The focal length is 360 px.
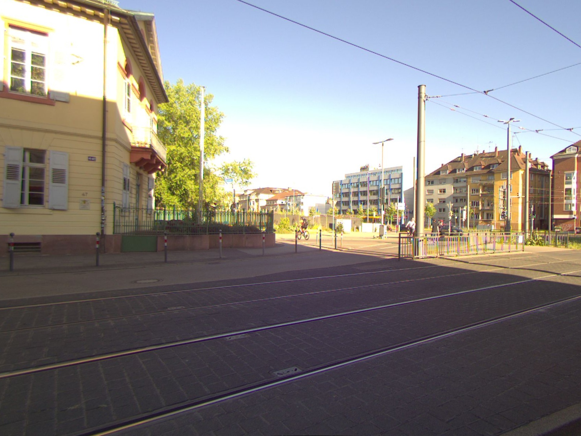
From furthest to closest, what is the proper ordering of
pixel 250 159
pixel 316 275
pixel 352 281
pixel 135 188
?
pixel 250 159 → pixel 135 188 → pixel 316 275 → pixel 352 281

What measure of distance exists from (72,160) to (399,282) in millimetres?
12641

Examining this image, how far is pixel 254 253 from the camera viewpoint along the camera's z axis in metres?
14.5

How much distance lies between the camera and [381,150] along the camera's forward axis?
33.2 metres

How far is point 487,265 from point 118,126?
49.0ft

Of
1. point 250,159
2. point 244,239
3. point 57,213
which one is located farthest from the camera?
point 250,159

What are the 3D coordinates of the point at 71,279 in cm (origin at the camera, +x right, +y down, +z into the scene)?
(-507, 137, 869)

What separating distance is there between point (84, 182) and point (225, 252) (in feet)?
18.9

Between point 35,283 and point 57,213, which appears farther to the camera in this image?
point 57,213

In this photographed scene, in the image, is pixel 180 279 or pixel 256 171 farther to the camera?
pixel 256 171

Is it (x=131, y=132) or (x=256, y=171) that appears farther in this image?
(x=256, y=171)

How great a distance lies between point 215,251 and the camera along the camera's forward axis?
48.8 feet

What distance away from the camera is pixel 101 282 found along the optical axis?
827 centimetres

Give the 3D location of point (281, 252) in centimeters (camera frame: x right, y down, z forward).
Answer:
(-36, 142, 1543)

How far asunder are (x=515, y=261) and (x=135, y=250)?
14.3m

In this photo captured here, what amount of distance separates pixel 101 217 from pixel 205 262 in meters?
5.27

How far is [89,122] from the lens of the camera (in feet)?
46.3

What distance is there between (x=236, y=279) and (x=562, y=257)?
43.6 ft

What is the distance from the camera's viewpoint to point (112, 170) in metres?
14.6

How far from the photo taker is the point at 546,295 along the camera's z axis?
21.3 feet

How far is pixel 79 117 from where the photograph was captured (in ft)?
45.8

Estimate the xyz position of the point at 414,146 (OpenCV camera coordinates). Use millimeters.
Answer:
(4835, -2656, 13593)

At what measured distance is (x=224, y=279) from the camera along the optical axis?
8.12 metres
